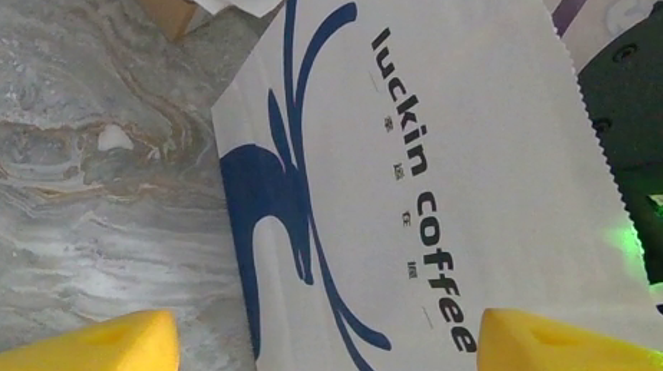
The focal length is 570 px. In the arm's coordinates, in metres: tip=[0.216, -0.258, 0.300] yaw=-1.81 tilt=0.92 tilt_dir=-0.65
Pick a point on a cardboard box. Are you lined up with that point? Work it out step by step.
Cardboard box: at (174, 12)
Spot straight below the gripper: (104, 344)
Offset right in the picture: about 0.010 m
Offset up in the picture: about 0.206 m
Picture right, in the arm's axes = (cos(yaw), sin(yaw)) = (cos(-1.81), sin(-1.81)) = (-0.237, -0.972)
Picture up, in the arm's axes = (-sin(yaw), cos(yaw)) = (0.972, -0.237)
Move = offset right * picture right + offset up * picture up = 0.010 * (-0.237, -0.972) + 0.206 * (0.972, -0.237) = (0.198, -0.059) m
New position = tip + move = (0.216, -0.258) + (0.198, -0.059) = (0.414, -0.317) m
Distance to move = sqrt(0.198^2 + (-0.059)^2) = 0.207 m
Lined up (within 0.02 m)? 0.207 >= 0.02, so no
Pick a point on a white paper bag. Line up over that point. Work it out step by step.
White paper bag: at (467, 198)
Spot straight below the gripper: (104, 344)
Offset right in the picture: about 0.068 m
Offset up in the picture: about 0.041 m
Picture right, in the arm's axes = (cos(yaw), sin(yaw)) = (cos(-1.81), sin(-1.81)) = (-0.237, -0.972)
Picture up, in the arm's axes = (-sin(yaw), cos(yaw)) = (0.972, -0.237)
Move = offset right * picture right + offset up * picture up = 0.068 * (-0.237, -0.972) + 0.041 * (0.972, -0.237) = (0.024, -0.076) m
New position = tip + move = (0.216, -0.258) + (0.024, -0.076) = (0.240, -0.334) m
Distance to move = sqrt(0.024^2 + (-0.076)^2) = 0.080 m
Lined up before moving (within 0.02 m)? 0.080 >= 0.02, so no
